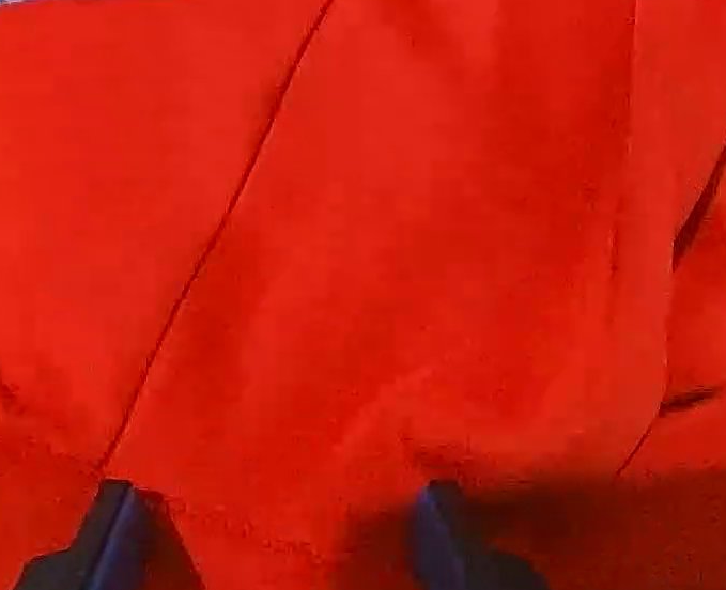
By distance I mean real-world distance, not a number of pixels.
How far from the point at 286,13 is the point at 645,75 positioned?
0.291 feet

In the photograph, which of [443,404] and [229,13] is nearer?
[443,404]

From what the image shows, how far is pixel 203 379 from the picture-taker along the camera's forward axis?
12.4 centimetres

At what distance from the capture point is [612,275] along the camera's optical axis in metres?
0.129

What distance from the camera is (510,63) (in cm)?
14.6

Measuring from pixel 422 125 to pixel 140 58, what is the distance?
73mm

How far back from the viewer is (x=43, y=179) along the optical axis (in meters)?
0.142

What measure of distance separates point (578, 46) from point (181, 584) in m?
0.148

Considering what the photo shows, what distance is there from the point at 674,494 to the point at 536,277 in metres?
0.051

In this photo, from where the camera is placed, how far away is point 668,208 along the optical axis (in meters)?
0.130

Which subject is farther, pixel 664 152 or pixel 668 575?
pixel 664 152

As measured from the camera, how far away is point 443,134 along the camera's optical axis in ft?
0.462

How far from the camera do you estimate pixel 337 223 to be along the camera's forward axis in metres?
0.135

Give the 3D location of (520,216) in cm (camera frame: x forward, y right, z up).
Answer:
(13.6, 3.3, 1.7)

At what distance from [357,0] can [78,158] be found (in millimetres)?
78

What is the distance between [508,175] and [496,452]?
0.193 ft

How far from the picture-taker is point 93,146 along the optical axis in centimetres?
14.5

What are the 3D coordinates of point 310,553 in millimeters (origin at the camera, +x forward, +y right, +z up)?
(111, -9, -46)

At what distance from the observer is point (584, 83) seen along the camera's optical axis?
145mm

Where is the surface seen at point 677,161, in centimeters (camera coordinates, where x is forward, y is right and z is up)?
(13.3, 7.1, 3.0)

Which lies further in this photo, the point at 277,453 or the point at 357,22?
the point at 357,22
